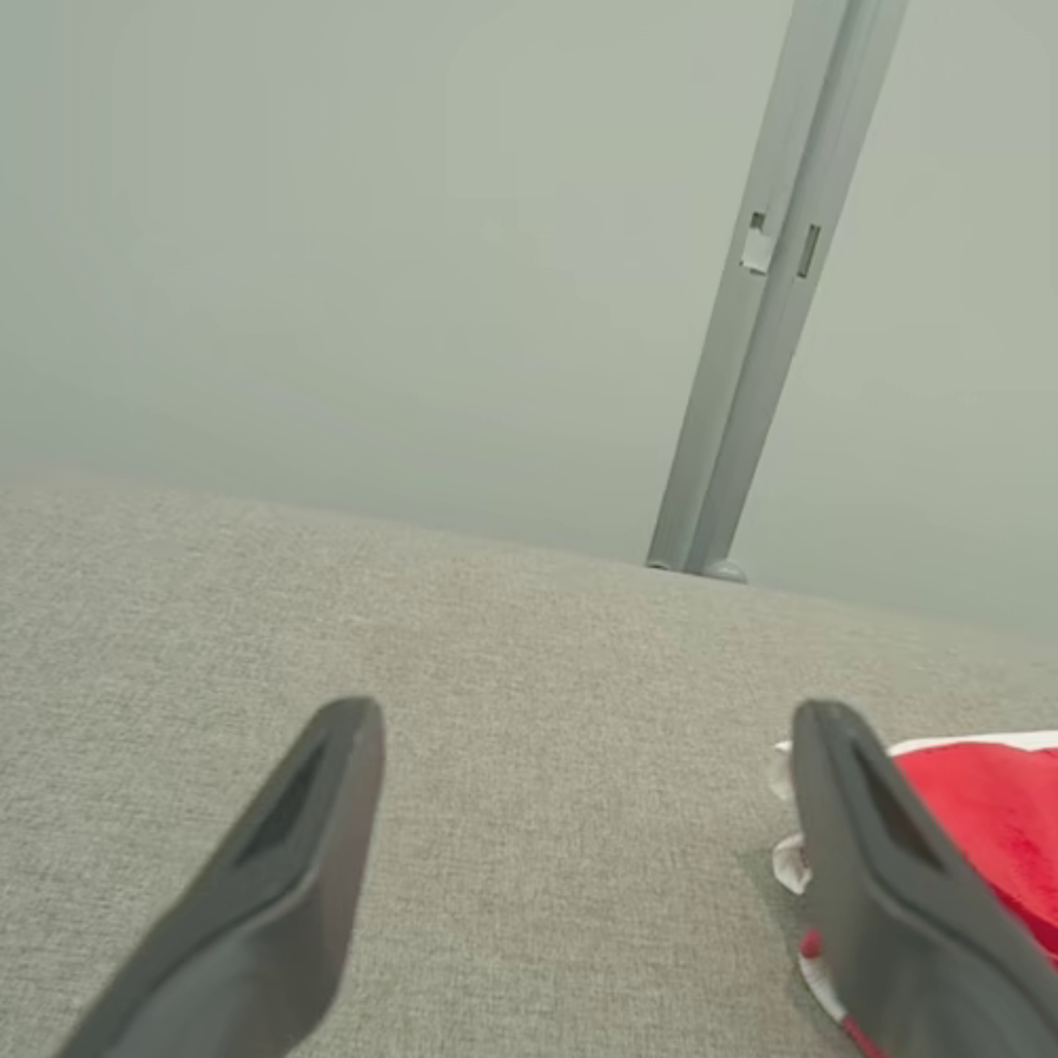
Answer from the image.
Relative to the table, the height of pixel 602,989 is 0.0 centimeters.
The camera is 20.6 centimeters above the table.
